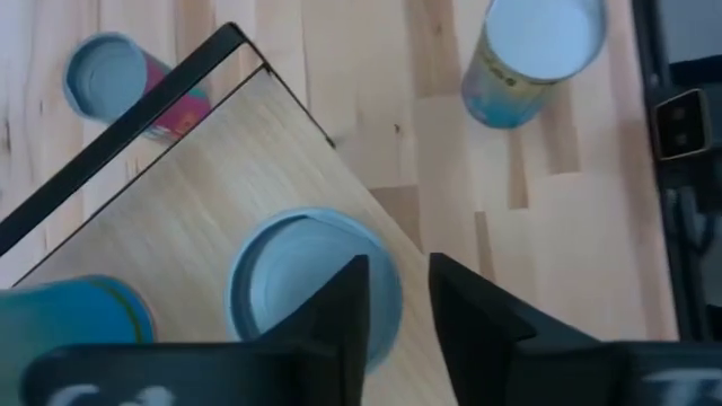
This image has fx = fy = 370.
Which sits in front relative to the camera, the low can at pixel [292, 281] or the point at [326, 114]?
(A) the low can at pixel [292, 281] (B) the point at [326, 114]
A
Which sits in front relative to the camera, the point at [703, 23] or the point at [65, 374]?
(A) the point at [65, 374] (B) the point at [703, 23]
A
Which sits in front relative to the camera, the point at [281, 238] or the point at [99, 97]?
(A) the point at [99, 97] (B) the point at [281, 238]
B
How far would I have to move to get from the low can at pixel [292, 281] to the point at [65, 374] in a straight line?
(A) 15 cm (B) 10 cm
B
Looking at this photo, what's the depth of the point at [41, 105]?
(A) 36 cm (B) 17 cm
A
